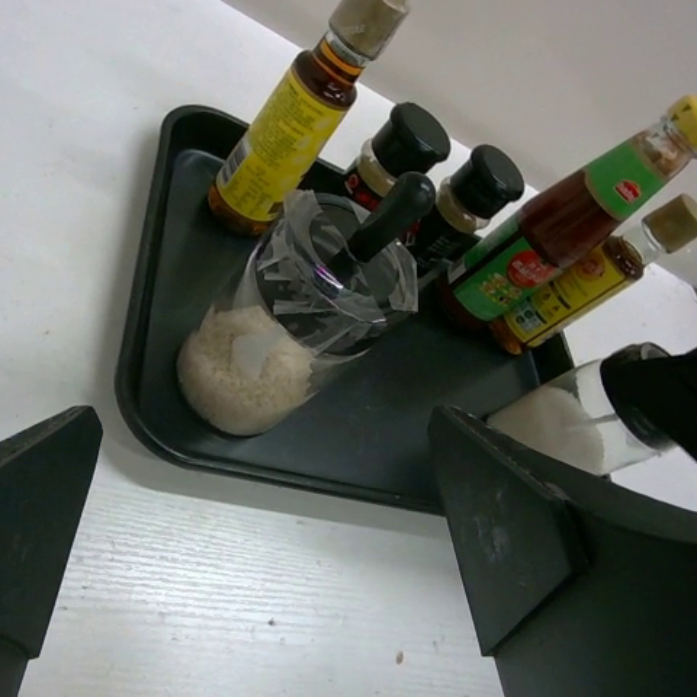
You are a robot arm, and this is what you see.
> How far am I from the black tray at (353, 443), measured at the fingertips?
175 millimetres
